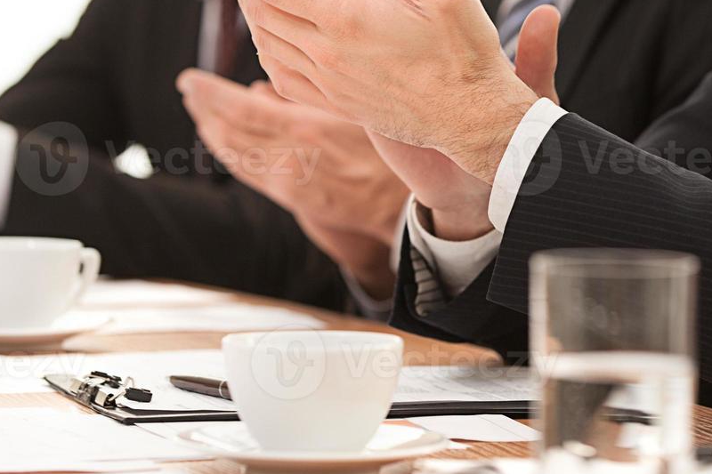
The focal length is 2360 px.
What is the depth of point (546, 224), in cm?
140.6
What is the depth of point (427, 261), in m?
1.659
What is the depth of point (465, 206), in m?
1.633
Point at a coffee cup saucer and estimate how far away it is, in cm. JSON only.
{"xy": [316, 461], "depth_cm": 119.8}
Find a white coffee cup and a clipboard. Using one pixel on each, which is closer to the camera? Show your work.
White coffee cup: pixel (313, 387), depth: about 121.1 cm
Clipboard: pixel (137, 400), depth: about 142.0 cm
Depths: 121.1 < 142.0
Answer: white coffee cup
